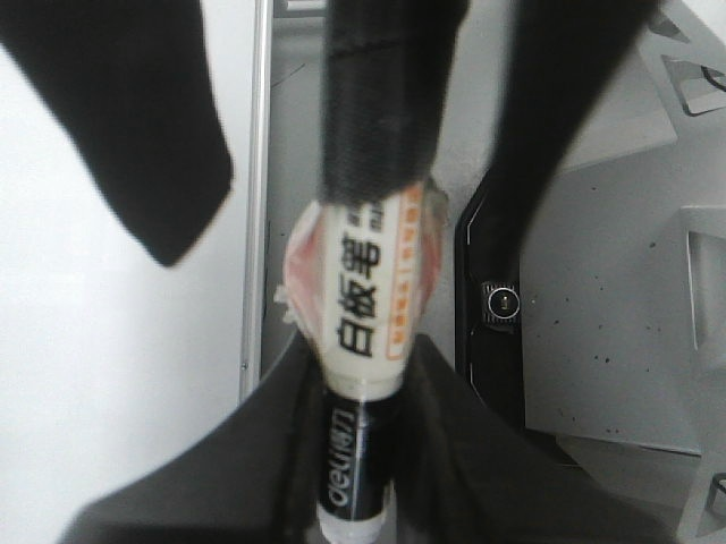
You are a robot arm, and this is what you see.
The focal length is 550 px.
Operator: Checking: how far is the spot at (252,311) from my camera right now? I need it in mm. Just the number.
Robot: 421
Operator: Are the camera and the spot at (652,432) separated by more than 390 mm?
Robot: Yep
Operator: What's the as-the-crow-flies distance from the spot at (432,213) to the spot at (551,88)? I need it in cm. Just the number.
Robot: 3.3
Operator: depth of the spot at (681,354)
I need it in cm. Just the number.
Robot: 52.8
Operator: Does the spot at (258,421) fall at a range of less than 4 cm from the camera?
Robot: Nope
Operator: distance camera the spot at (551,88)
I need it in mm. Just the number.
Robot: 67
